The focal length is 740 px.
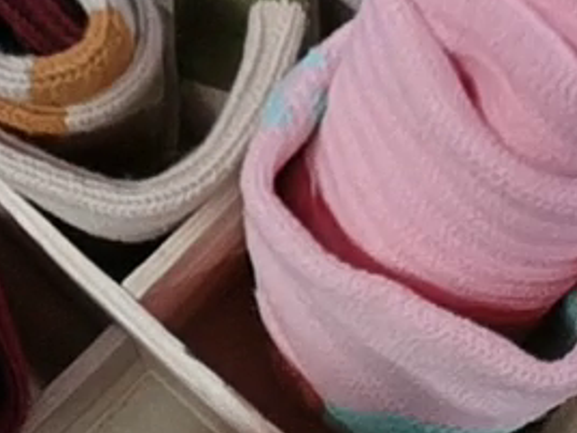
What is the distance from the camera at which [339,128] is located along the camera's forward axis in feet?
0.290

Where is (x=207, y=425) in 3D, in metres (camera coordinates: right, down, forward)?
(-0.017, 0.046, 0.156)

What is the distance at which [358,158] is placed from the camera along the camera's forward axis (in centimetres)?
8.6

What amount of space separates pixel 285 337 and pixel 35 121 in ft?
0.171

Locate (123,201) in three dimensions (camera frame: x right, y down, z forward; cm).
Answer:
(-2.3, -0.2, 10.0)

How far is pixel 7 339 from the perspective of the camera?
115mm

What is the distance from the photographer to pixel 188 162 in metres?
0.105

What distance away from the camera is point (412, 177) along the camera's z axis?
80 millimetres

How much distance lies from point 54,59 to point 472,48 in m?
0.055

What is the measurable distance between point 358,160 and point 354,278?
0.046 feet

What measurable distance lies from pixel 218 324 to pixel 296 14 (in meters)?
0.081

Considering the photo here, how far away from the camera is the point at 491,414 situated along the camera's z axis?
0.316 feet

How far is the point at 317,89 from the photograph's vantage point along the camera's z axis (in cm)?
9.4

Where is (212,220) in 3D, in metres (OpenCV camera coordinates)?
(-0.013, 0.001, 0.122)

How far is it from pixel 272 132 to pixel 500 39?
32mm

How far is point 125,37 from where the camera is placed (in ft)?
0.323

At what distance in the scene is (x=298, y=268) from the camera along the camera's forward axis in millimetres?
87
